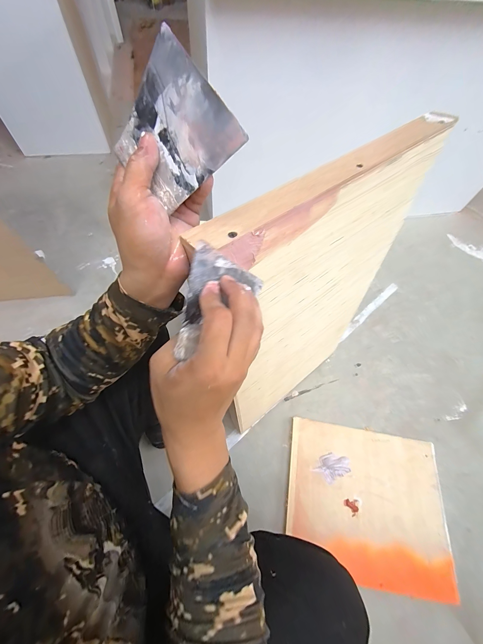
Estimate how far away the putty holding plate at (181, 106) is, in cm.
21.3
